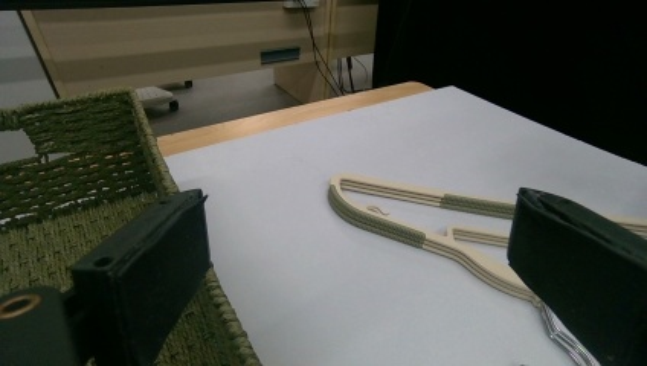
Operator: camera to the spot at pixel (121, 49) distance pls
Report lengths in metres.
Robot: About 1.22 meters.
Operator: need distance the spot at pixel (238, 44) to the spot at pixel (434, 102)
Report lengths in metres.
Robot: Best guess: 1.10 meters.
Operator: Where along the depth axis is the spot at pixel (186, 90), counting from the camera in metres?
Robot: Close to 2.08 meters.
Operator: is the spot at pixel (527, 170) behind the spot at pixel (183, 89) depth-wise
Robot: No.
Operator: What's the z-distance of the spot at pixel (434, 102) from the camera in metres?
Robot: Depth: 0.64 meters.
Operator: Need the closer of the spot at pixel (238, 44) and the spot at pixel (136, 231) to the camera.
Robot: The nearer one is the spot at pixel (136, 231).
